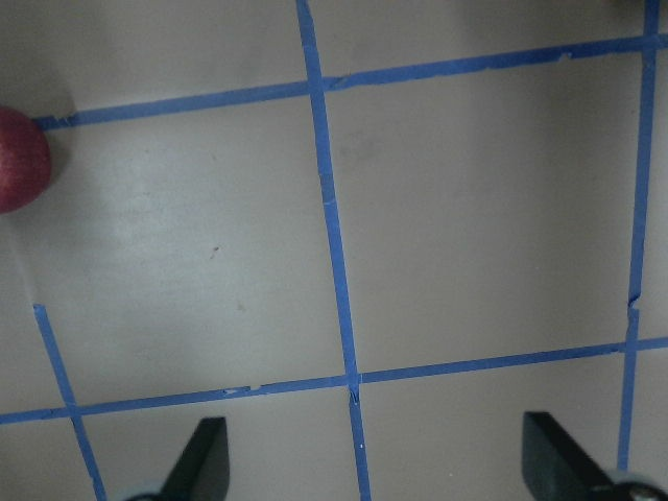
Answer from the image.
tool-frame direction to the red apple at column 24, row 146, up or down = up
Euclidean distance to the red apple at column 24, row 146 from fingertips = 29.8 cm
